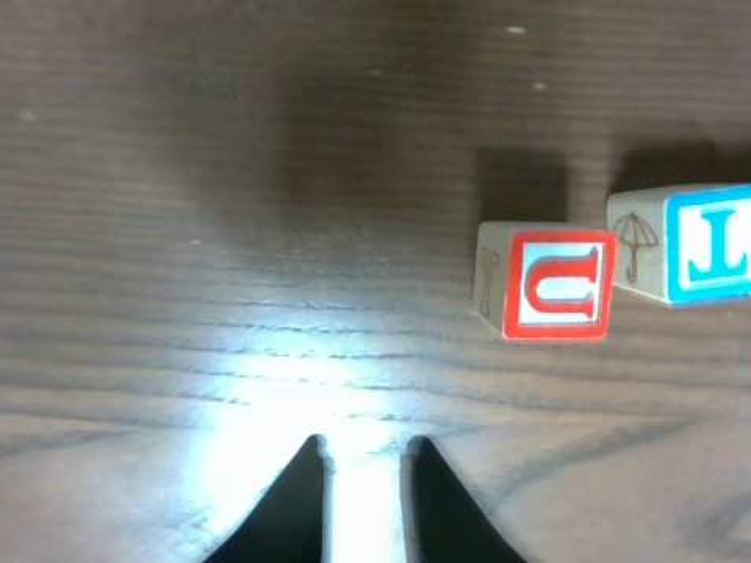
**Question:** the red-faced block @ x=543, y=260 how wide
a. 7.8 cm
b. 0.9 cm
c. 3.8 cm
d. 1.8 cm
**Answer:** c

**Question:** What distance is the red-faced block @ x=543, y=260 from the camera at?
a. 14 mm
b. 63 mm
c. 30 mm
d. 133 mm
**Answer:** d

